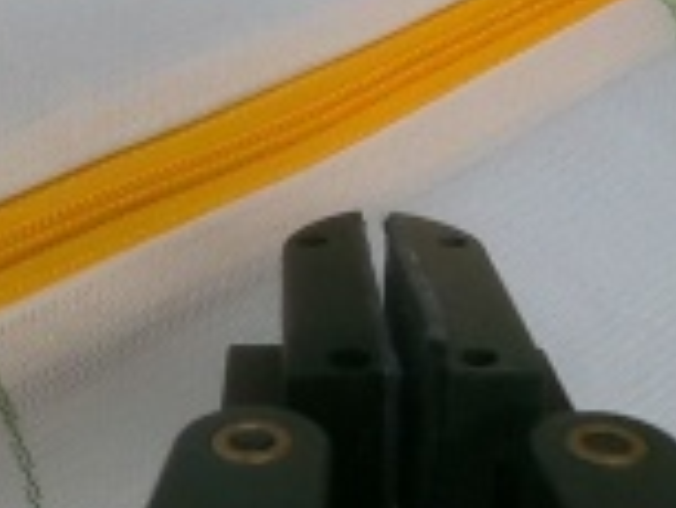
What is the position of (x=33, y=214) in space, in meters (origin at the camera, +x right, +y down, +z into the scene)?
(-0.044, -0.006, 0.139)

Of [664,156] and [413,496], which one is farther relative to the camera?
[664,156]

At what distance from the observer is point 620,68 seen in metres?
0.17

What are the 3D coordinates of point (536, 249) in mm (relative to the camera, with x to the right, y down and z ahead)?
(30, 0, 148)

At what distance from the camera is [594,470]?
0.231 feet

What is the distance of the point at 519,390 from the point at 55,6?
10.9 centimetres

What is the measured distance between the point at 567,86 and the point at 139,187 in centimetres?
7.3

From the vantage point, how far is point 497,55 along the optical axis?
0.16 meters

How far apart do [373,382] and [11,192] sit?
79 mm

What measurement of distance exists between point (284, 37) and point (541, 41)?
0.04 metres

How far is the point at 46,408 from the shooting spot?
12.8 cm

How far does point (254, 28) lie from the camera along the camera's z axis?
0.16m

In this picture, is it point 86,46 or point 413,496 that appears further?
point 86,46

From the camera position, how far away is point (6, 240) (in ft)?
0.45

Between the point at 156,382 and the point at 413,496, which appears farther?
the point at 156,382

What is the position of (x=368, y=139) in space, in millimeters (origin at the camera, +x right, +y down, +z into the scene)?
(5, -18, 154)

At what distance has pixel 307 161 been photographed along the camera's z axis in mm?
151

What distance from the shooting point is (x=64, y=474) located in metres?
0.12

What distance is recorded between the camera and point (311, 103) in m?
0.15

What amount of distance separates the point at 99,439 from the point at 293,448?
0.196 feet
